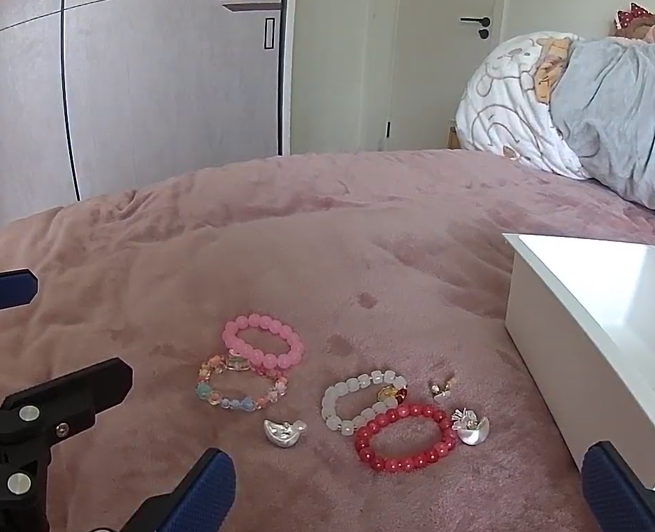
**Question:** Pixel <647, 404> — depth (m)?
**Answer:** approximately 0.155 meters

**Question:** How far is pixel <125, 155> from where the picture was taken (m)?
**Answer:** approximately 1.603 meters

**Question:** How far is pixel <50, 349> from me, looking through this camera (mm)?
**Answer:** approximately 355 millimeters

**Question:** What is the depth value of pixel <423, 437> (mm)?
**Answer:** approximately 279 millimeters

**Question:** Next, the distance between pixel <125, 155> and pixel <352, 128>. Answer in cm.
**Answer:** approximately 152.2 centimeters

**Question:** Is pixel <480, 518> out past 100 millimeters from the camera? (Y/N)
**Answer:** Y

